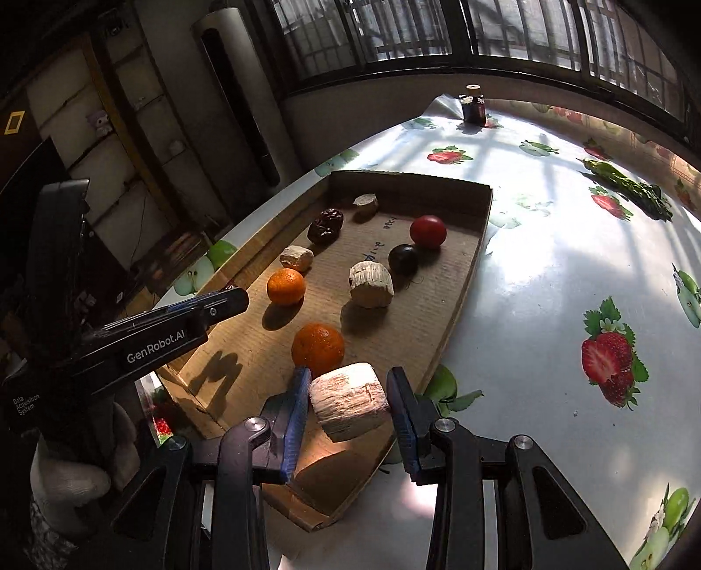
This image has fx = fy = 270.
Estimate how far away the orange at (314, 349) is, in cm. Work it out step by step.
Real size ≈ 3.3 cm
Endpoints: (292, 342), (342, 358)
Apparent size = √((342 − 292)² + (358 − 342)²) = 52 px
Depth = focal length × real size ÷ apparent size = 270 × 3.3 ÷ 52 = 17.1 cm
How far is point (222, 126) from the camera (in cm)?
140.7
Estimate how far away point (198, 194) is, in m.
1.595
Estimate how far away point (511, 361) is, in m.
0.148
